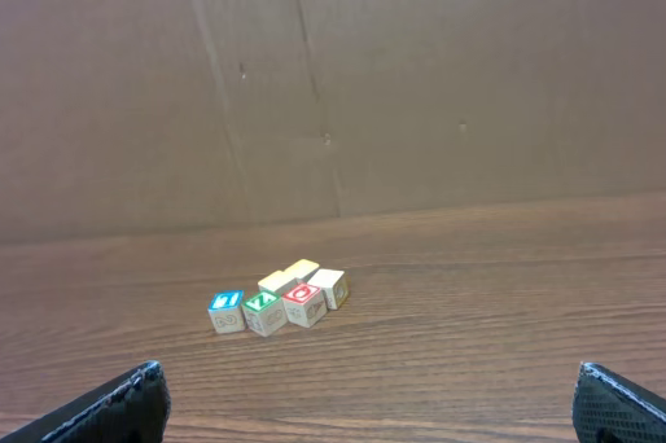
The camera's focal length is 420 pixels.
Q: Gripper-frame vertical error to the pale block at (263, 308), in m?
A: down: 0.165m
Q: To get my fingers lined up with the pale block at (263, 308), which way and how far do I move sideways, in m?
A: left: 0.103m
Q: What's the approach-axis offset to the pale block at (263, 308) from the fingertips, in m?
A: 0.266m
